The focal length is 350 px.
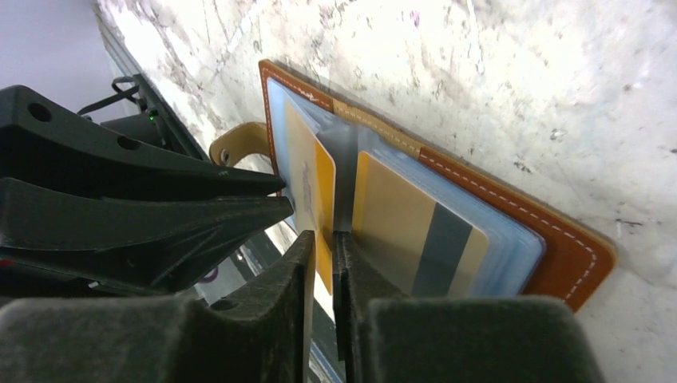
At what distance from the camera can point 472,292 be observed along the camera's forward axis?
10.4cm

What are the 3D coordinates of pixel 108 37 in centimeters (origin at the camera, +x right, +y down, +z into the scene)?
(-35.9, -24.1, 52.8)

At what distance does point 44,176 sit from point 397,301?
0.158 meters

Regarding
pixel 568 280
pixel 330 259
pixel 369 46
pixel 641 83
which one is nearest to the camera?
pixel 641 83

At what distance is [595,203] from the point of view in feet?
0.262

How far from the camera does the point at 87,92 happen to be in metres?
0.585

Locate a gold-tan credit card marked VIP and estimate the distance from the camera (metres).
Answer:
(323, 171), 0.141 metres

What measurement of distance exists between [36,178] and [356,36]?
133 millimetres

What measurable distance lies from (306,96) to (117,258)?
0.353ft

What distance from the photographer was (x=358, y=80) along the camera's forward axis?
128 mm

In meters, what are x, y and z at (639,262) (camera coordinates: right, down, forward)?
(0.067, 0.015, 0.077)

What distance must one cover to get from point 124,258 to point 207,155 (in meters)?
0.204

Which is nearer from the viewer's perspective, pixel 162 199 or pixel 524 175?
pixel 524 175

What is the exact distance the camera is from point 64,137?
0.130 metres

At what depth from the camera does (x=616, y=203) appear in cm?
7.7

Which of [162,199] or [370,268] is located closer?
[370,268]

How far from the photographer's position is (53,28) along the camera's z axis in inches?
19.97

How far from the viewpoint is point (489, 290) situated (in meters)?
0.100
